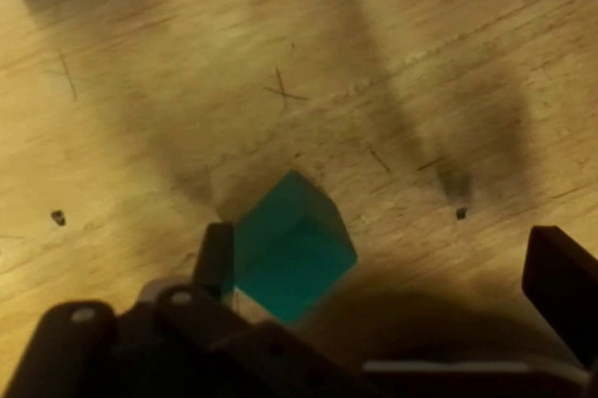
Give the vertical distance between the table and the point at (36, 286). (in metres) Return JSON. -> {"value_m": 0.000}
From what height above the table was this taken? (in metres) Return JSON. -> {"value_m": 0.177}
